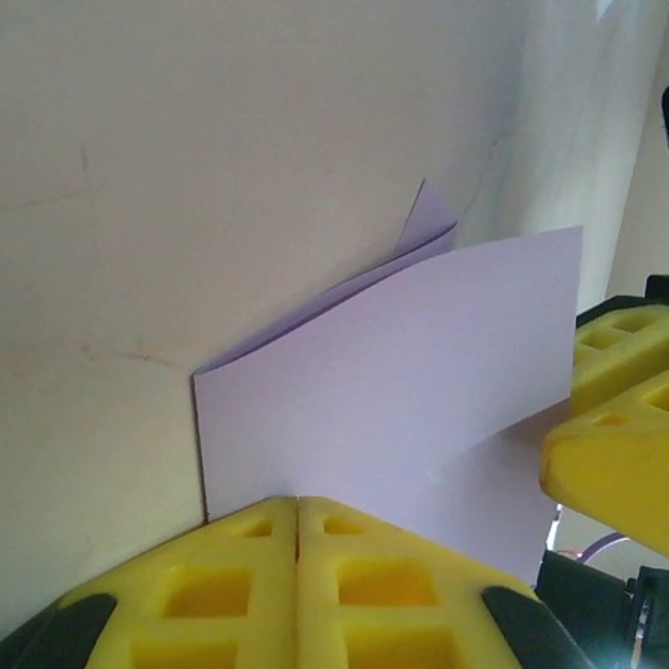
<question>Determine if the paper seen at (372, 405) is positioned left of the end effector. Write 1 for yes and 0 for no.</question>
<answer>0</answer>
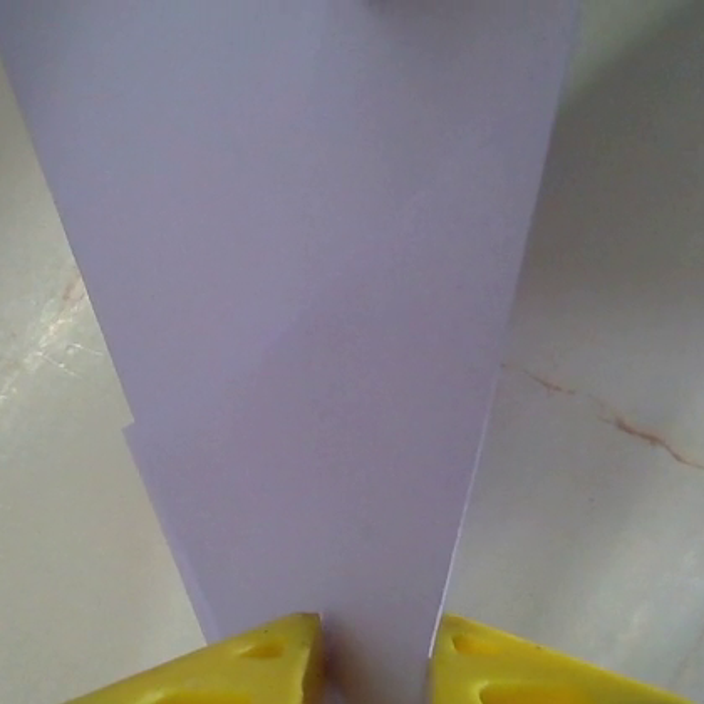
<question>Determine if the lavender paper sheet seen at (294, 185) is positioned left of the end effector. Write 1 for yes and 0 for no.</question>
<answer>1</answer>
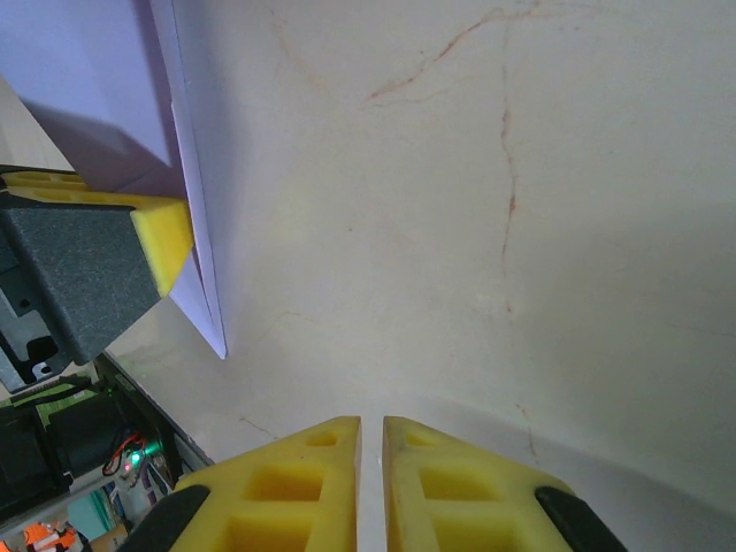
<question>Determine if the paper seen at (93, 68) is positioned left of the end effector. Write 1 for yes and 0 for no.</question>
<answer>1</answer>
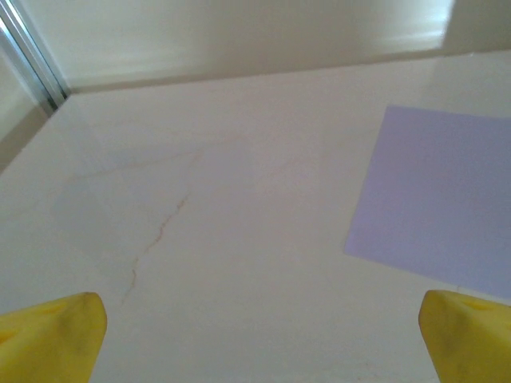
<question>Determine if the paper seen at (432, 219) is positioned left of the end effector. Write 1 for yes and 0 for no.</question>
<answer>0</answer>
